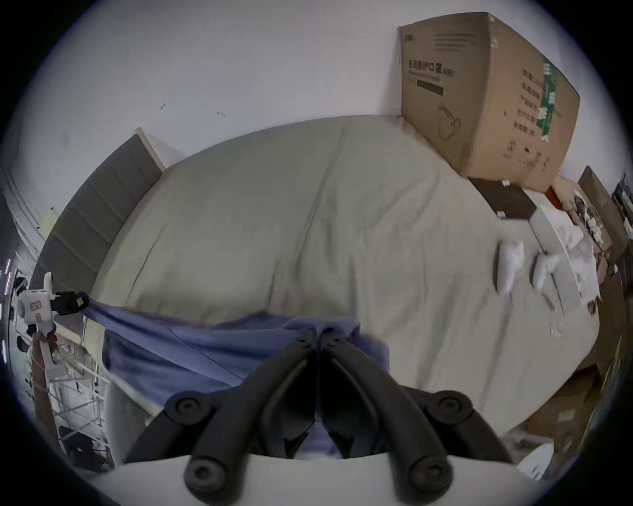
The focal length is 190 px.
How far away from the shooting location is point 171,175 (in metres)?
0.77

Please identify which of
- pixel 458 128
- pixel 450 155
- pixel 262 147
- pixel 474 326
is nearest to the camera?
pixel 474 326

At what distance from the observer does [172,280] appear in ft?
1.13

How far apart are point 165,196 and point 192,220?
0.38m

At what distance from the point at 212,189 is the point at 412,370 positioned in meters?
0.68

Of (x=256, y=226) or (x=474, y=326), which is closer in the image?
(x=474, y=326)

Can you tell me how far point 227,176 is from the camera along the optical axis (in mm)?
560

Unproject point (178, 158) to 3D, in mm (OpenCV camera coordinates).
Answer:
(-889, -611, 896)

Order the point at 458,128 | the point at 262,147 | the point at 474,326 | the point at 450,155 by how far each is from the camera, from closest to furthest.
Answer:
the point at 474,326 < the point at 458,128 < the point at 450,155 < the point at 262,147

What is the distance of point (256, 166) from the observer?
0.55 m

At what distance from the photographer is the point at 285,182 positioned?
1.521 feet

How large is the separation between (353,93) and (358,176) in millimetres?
623

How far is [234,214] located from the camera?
0.43 meters

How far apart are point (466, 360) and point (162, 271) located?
2.093ft

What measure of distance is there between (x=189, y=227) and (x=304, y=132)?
0.58 metres

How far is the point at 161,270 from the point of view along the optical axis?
371 mm

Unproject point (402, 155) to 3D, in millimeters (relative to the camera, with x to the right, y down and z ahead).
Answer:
(258, -294, 474)

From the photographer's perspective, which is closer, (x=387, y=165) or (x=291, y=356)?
(x=291, y=356)

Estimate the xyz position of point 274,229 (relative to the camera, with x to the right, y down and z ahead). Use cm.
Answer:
(-8.5, -4.9, 37.2)

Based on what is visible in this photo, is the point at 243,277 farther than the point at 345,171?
No

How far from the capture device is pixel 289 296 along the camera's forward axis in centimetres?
28.6

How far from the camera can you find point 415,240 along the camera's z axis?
0.31 m

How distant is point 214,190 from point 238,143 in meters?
0.40
